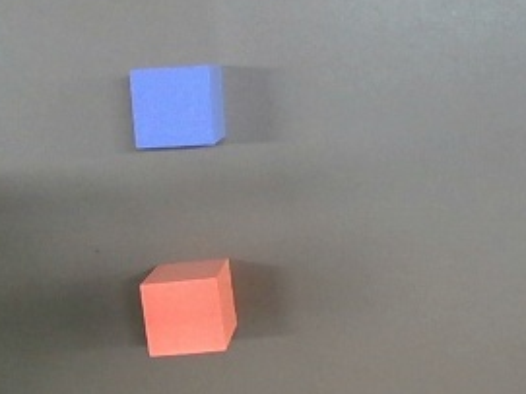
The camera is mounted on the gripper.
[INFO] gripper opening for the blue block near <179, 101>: 7 cm.
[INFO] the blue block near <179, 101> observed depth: 57 cm.
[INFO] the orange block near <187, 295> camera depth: 60 cm.
